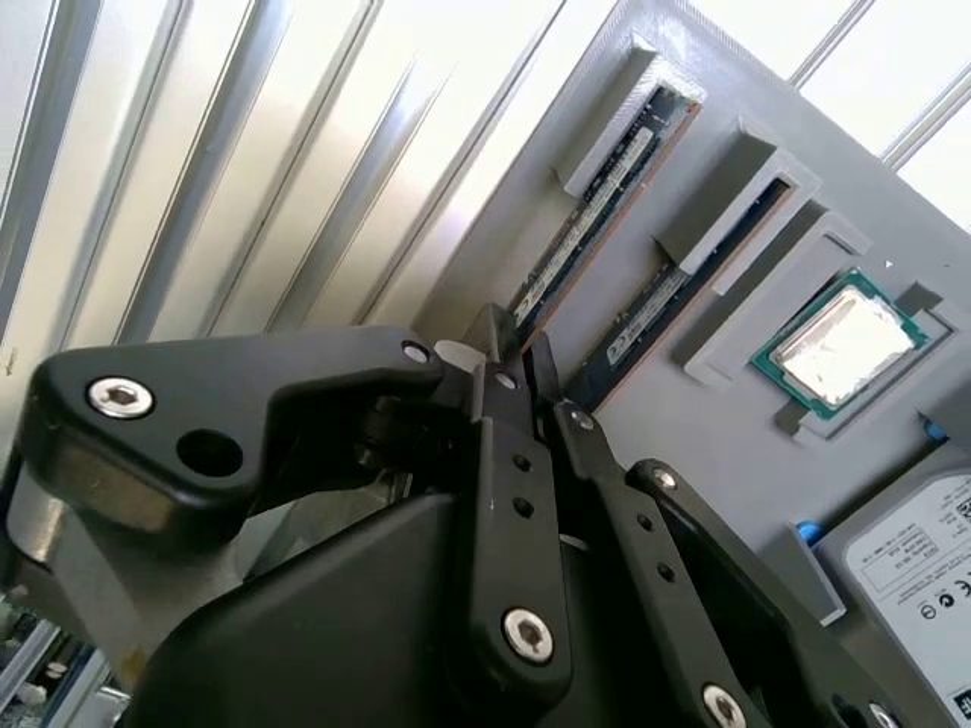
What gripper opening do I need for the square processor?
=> 37 millimeters
